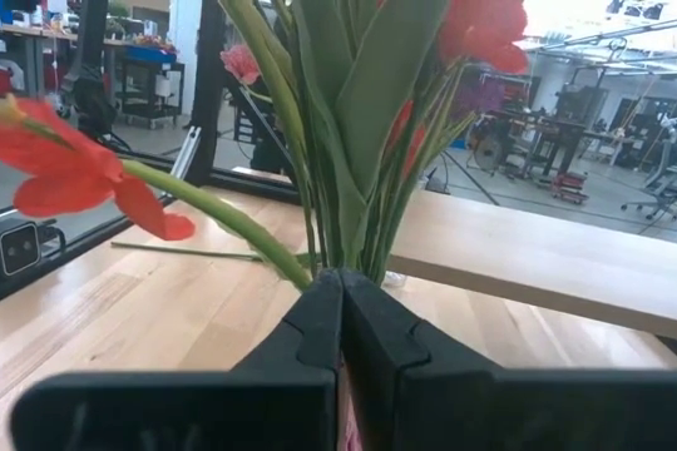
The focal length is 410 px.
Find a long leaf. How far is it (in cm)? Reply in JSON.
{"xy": [376, 89], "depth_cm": 10.1}
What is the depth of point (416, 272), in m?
0.243
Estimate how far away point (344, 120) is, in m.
0.108
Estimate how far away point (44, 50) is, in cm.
319.3
